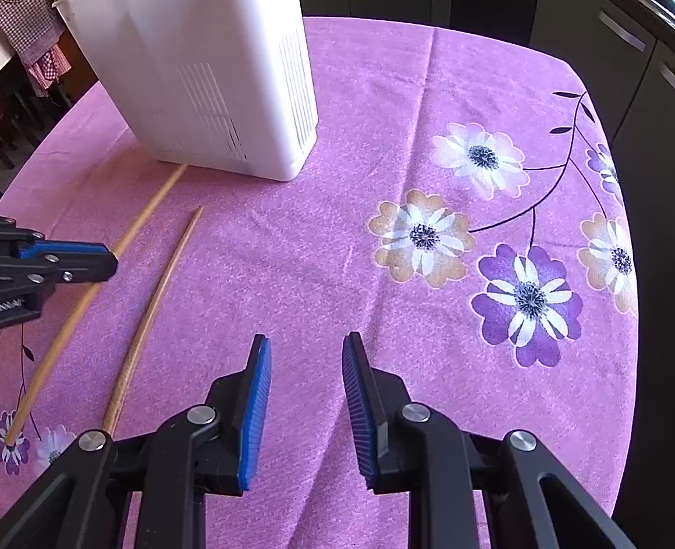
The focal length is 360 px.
Prompt: Can you see whether the spot at pixel (541, 61) or the spot at pixel (92, 293) is farther from the camera?
Response: spot at pixel (541, 61)

Prompt: Report the depth value at the spot at pixel (230, 73). Report lengths in centimeters. Digits only.
Response: 15.0

Prompt: Compared with the spot at pixel (27, 230), is the spot at pixel (22, 187) closer to the camera?
Response: No

Prompt: farther from camera: the spot at pixel (194, 155) or the spot at pixel (515, 368)?
Response: spot at pixel (194, 155)

